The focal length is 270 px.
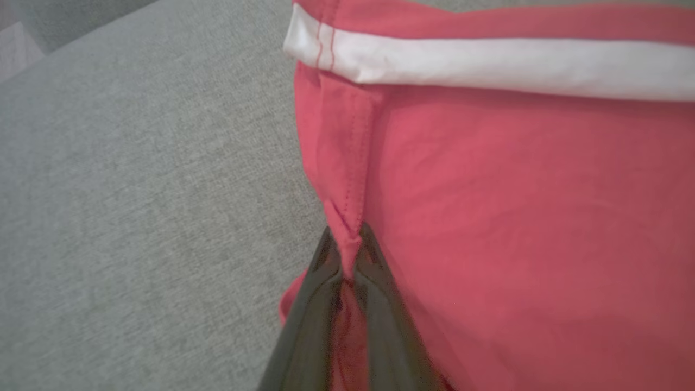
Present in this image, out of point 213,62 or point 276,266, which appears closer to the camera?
point 276,266

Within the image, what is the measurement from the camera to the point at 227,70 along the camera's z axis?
0.12m

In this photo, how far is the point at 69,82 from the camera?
0.12m

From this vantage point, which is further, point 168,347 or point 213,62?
point 213,62

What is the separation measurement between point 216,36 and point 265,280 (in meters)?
0.12

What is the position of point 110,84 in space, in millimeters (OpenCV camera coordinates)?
(-112, -58, 120)

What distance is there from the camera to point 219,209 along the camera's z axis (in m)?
0.10

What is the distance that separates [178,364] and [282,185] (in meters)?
0.07

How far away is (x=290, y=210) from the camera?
0.326 ft

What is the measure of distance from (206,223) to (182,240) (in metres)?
0.01

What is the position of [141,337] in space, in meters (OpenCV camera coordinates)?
(-0.075, 0.047, 0.093)

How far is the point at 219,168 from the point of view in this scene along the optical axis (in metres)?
0.10

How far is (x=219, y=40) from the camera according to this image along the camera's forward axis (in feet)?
0.40

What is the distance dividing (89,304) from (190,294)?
0.04m

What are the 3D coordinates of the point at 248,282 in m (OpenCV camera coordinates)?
(-0.036, 0.027, 0.095)

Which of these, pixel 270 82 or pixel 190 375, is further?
pixel 270 82

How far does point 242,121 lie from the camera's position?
0.11 m

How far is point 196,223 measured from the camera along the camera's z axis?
0.10 meters

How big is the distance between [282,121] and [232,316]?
7.7 centimetres

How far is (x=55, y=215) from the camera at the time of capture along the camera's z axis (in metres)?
0.10

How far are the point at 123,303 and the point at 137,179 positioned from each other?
0.05 m
